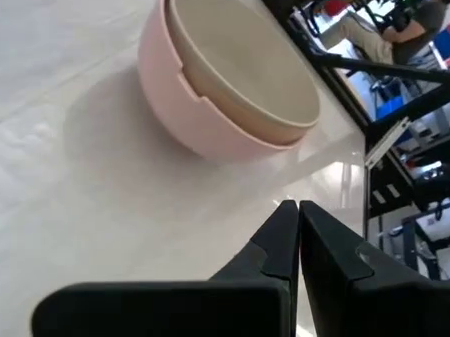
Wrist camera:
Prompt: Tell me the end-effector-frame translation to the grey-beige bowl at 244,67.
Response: 0.038 m left, 0.028 m up, 0.283 m forward

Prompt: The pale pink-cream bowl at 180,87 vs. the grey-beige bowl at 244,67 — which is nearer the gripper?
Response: pale pink-cream bowl

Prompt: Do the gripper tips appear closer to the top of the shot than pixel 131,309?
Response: yes

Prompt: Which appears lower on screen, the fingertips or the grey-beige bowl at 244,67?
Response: the fingertips

